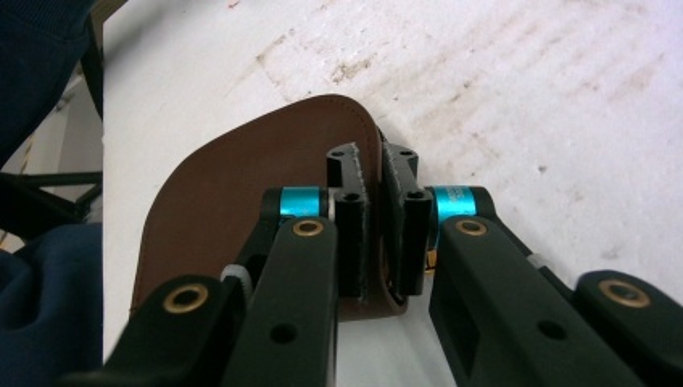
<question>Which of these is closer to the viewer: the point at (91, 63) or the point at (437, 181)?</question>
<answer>The point at (437, 181) is the nearer one.</answer>
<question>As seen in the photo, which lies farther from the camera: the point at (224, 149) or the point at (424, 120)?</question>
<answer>Farther: the point at (224, 149)</answer>
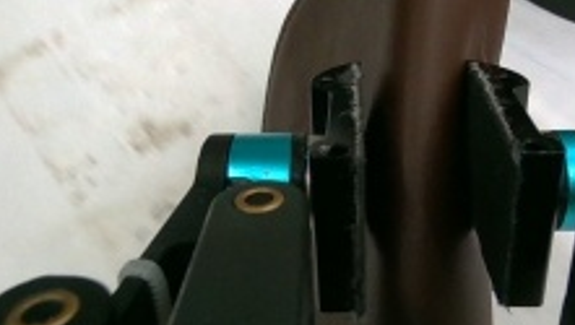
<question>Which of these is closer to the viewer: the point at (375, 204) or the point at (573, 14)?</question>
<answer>The point at (375, 204) is the nearer one.</answer>
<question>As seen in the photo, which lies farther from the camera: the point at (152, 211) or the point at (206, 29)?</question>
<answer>Farther: the point at (206, 29)</answer>
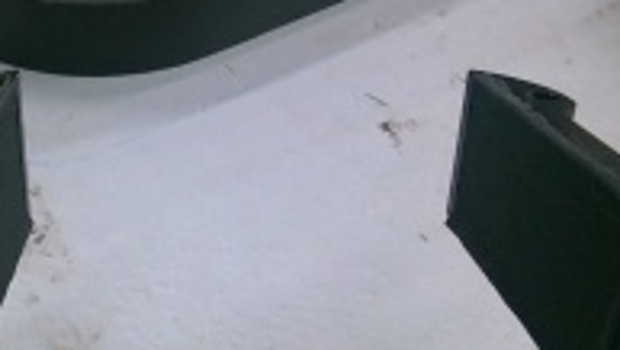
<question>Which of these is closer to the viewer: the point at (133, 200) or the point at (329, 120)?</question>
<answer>The point at (133, 200) is the nearer one.</answer>
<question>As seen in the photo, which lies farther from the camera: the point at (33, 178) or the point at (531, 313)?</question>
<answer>Farther: the point at (33, 178)</answer>
